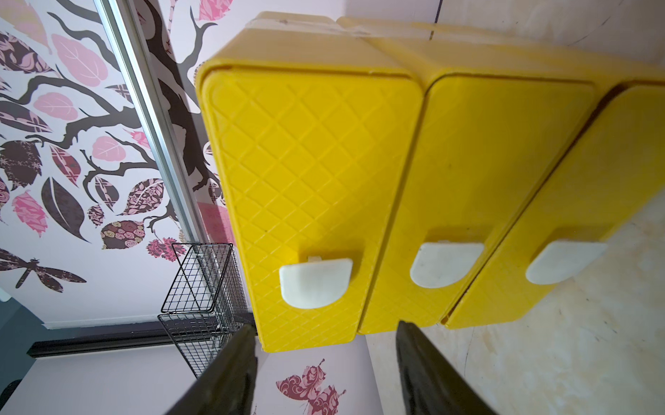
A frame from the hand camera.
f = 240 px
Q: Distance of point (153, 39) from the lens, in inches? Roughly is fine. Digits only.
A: 13
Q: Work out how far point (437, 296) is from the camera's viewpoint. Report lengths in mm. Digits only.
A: 172
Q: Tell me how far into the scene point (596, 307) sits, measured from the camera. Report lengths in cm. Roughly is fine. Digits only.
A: 17
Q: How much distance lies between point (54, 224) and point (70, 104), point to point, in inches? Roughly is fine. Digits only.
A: 11
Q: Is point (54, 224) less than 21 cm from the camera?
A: no
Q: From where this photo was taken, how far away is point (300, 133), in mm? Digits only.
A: 81
